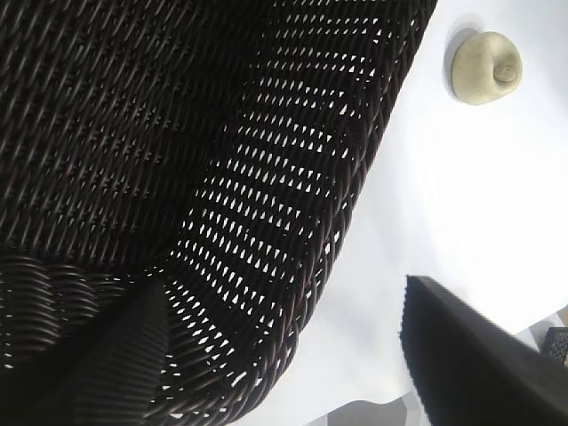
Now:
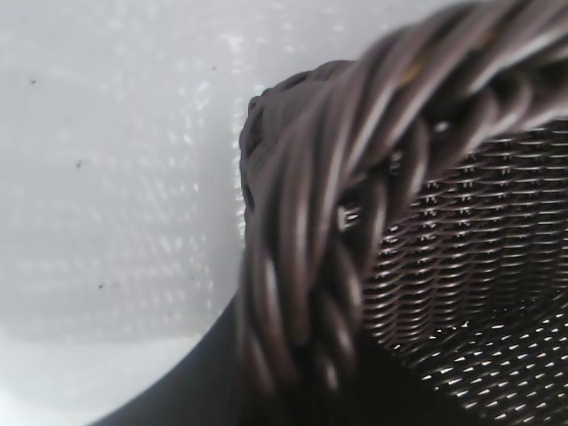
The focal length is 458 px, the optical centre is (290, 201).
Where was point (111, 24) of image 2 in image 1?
out of view
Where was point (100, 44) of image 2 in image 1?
out of view
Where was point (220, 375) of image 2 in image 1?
on the gripper
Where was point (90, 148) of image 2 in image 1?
out of view
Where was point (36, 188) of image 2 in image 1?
out of view
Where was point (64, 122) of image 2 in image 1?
out of view
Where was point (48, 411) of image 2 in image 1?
out of view
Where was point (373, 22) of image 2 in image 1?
out of view
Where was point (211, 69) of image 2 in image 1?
out of view
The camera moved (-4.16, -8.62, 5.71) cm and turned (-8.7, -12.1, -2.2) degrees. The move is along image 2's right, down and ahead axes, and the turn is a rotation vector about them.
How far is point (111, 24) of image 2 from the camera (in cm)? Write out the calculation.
Match in image 1: out of view, so can't triangulate
Depth ≈ 14.0 cm
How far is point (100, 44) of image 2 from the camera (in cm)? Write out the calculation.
Match in image 1: out of view, so can't triangulate
Depth ≈ 14.1 cm
